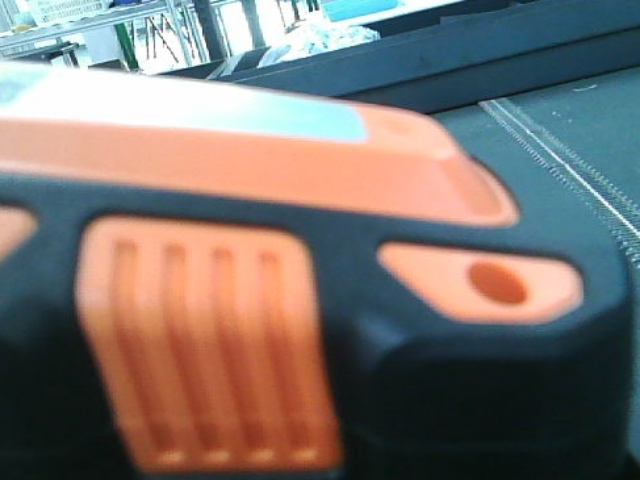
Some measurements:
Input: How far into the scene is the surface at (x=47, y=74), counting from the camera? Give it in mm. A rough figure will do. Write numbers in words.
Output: Eighty-six millimetres
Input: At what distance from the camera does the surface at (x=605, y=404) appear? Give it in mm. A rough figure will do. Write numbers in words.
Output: Seventy-three millimetres
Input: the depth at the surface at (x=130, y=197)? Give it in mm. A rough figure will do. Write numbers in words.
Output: Sixty-five millimetres
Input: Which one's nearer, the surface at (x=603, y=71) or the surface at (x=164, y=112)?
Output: The surface at (x=164, y=112)
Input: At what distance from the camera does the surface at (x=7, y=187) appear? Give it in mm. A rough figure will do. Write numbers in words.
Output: Sixty-five millimetres
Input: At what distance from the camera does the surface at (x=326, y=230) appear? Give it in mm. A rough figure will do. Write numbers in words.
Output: Sixty-six millimetres
